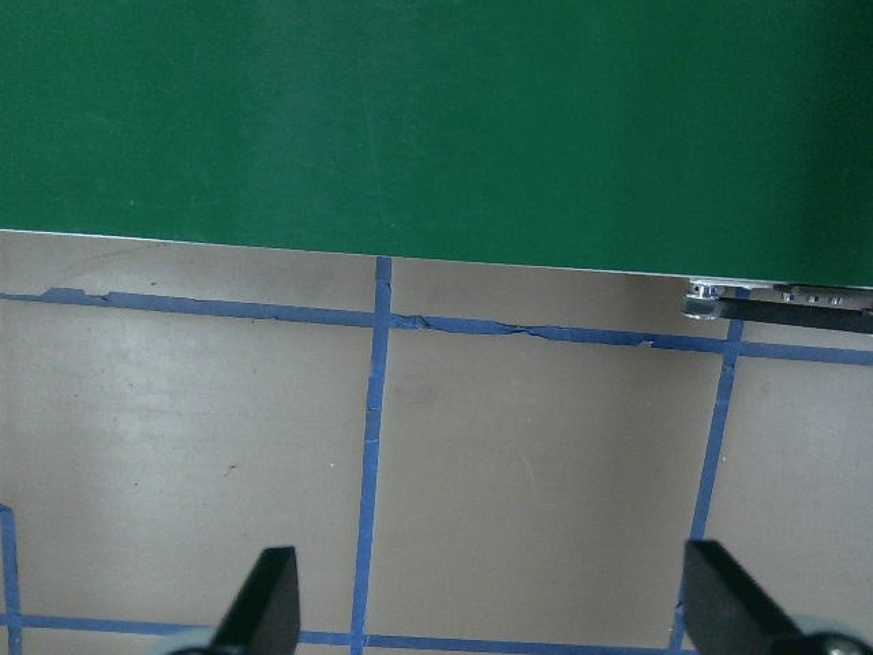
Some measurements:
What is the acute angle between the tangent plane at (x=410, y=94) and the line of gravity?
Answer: 88 degrees
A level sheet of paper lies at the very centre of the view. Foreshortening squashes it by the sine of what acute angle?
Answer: 77 degrees
